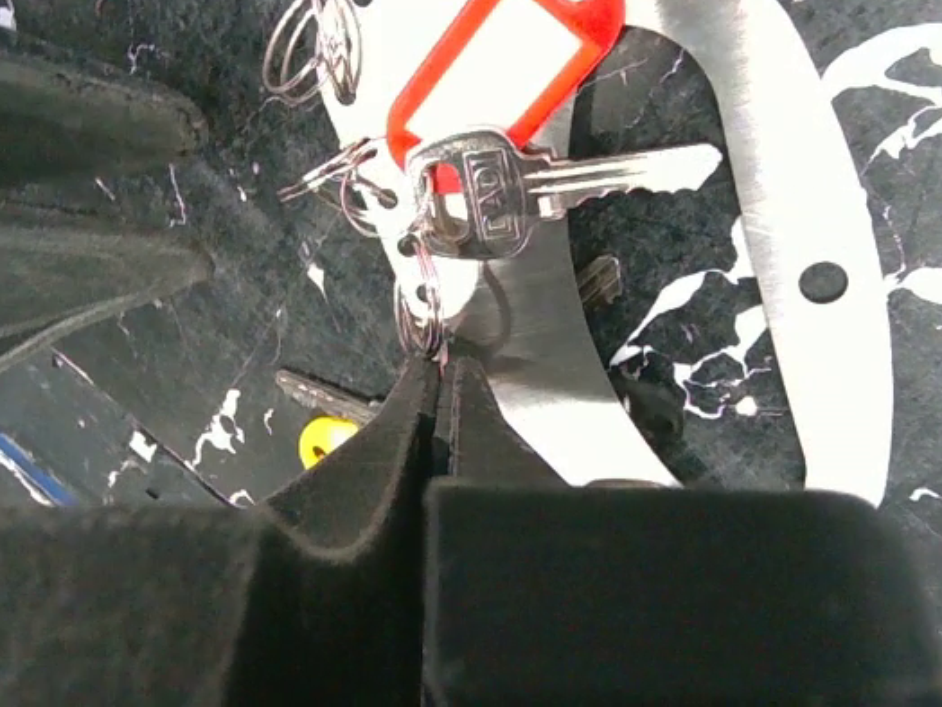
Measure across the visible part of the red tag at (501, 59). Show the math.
Actual span ~ 2.2 cm
Opposite edges: (455, 21), (558, 106)
Apparent span = sqrt((558 - 455)**2 + (106 - 21)**2) = 134 px
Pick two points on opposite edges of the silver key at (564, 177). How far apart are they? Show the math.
Actual span ~ 4.9 cm
Opposite edges: (428, 206), (712, 147)
Apparent span = sqrt((712 - 428)**2 + (206 - 147)**2) = 290 px
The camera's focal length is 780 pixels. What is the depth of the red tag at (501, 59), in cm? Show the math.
Distance from the camera = focal length * actual span / apparent span = 780 * 2.2 / 134 = 12.8 cm
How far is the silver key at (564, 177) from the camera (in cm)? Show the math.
Distance from the camera = focal length * actual span / apparent span = 780 * 4.9 / 290 = 13.2 cm
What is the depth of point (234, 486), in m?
0.234
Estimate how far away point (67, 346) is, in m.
0.238
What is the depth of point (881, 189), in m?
0.124
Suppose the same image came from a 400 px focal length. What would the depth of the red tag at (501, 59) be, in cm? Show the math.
Distance from the camera = focal length * actual span / apparent span = 400 * 2.2 / 134 = 6.6 cm
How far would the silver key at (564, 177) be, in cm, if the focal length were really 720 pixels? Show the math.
Distance from the camera = focal length * actual span / apparent span = 720 * 4.9 / 290 = 12.2 cm
